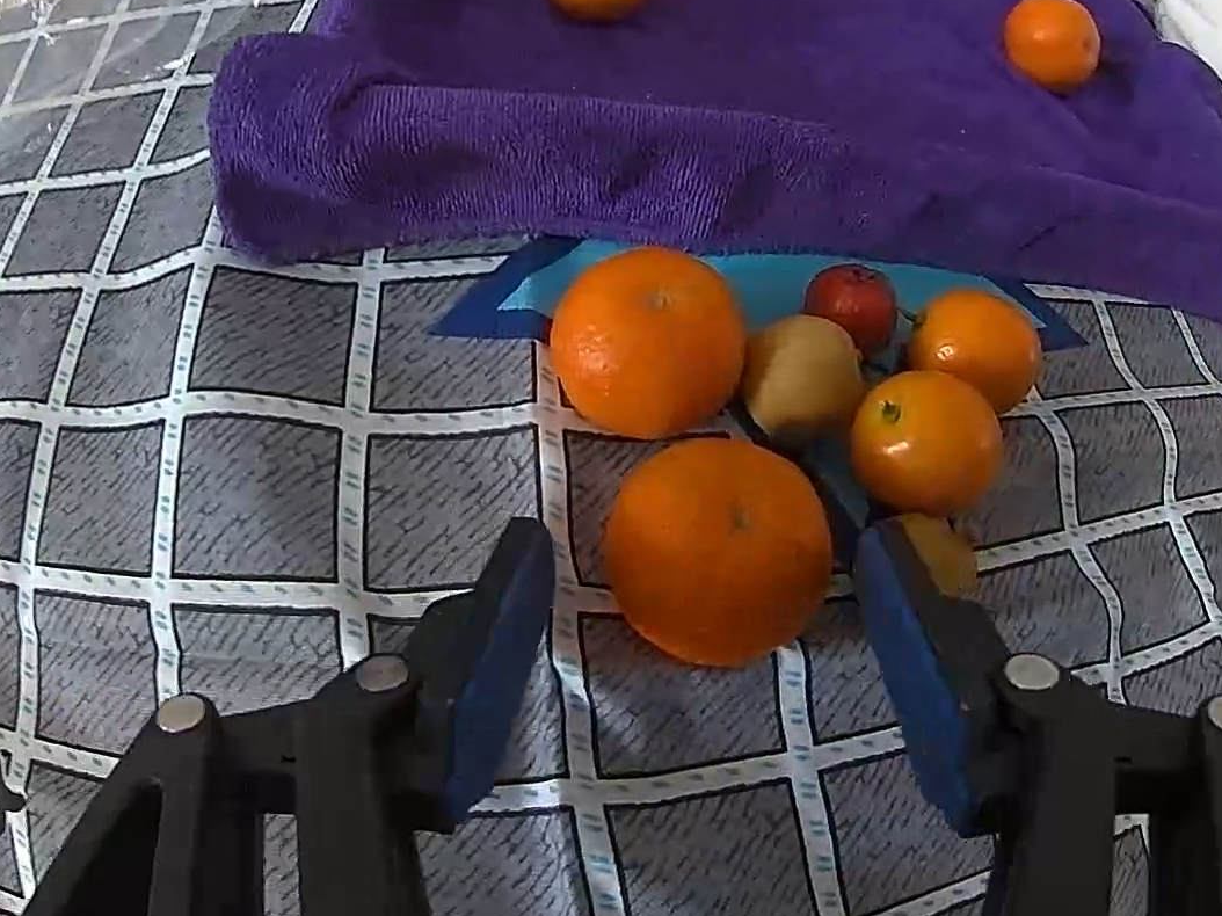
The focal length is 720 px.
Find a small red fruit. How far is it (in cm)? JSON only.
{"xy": [851, 304], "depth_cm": 15.9}
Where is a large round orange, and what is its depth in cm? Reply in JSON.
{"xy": [718, 550], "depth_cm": 11.2}
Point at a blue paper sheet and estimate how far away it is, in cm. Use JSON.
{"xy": [509, 298], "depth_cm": 15.7}
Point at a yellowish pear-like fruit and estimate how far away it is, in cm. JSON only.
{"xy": [801, 376], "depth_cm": 14.3}
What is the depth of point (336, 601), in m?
0.114
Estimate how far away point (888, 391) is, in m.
0.140
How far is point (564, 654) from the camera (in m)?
0.120
